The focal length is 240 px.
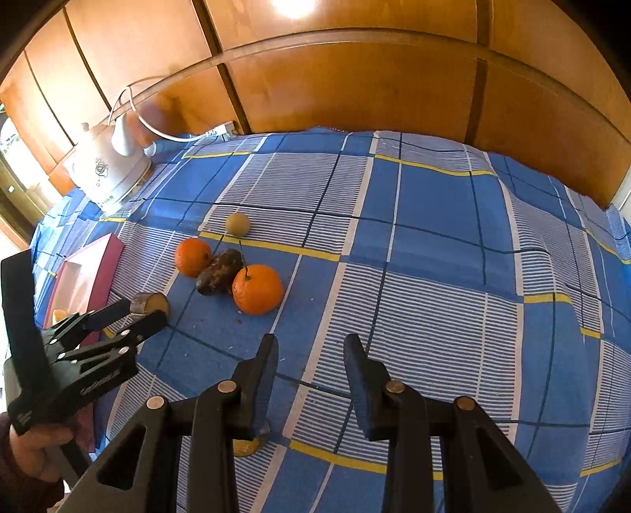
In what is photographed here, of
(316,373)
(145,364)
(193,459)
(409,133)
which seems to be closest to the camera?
(193,459)

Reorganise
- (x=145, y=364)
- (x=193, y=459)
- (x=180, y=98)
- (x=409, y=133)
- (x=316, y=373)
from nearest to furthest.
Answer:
(x=193, y=459)
(x=316, y=373)
(x=145, y=364)
(x=409, y=133)
(x=180, y=98)

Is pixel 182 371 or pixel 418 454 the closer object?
pixel 418 454

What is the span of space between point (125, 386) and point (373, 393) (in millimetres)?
246

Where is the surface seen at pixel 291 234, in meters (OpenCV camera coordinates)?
(-0.019, -0.039, 0.234)

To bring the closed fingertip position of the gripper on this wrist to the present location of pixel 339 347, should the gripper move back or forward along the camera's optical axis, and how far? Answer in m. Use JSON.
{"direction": "forward", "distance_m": 0.046}

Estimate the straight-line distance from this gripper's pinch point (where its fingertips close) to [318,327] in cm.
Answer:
5.7

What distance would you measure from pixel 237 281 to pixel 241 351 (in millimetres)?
58

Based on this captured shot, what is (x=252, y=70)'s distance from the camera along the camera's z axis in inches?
10.67

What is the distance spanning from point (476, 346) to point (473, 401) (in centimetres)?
11.4

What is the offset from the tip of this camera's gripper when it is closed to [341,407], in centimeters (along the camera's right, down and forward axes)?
(2.1, 5.6, 2.3)

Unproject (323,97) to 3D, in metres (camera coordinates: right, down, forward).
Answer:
(0.020, -0.270, 0.295)

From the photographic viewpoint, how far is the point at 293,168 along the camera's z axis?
28.7cm

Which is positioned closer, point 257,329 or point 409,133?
point 257,329

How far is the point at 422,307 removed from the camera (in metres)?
0.178

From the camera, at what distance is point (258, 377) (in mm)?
82

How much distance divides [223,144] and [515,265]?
1.504 ft

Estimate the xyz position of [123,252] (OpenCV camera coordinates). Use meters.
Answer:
(-0.267, -0.033, 0.270)

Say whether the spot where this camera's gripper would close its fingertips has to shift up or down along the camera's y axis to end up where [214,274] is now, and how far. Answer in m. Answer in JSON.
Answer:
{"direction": "up", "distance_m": 0.037}

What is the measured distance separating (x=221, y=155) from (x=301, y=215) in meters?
0.216

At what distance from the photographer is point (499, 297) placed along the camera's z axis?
0.164 metres

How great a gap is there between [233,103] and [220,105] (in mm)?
28

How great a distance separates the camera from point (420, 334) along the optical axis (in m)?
0.168

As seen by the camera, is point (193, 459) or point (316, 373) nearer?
point (193, 459)

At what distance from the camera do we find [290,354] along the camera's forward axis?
179mm

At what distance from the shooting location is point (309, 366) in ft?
0.563

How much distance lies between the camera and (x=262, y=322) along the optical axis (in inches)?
7.69
